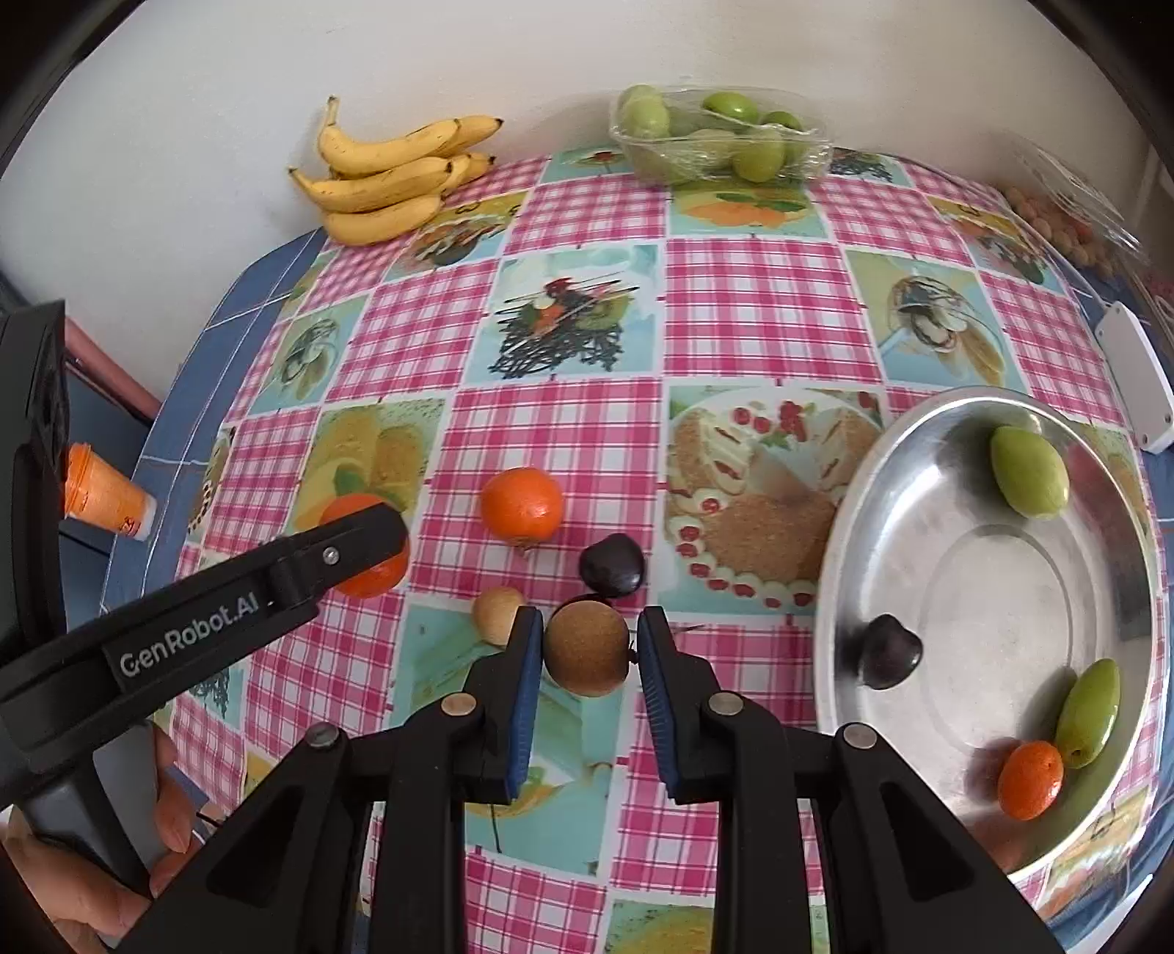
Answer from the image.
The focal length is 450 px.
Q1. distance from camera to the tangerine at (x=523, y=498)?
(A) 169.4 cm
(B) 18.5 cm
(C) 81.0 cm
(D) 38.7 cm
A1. (B) 18.5 cm

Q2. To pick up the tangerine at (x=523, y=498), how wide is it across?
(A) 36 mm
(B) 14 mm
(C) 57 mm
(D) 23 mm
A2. (A) 36 mm

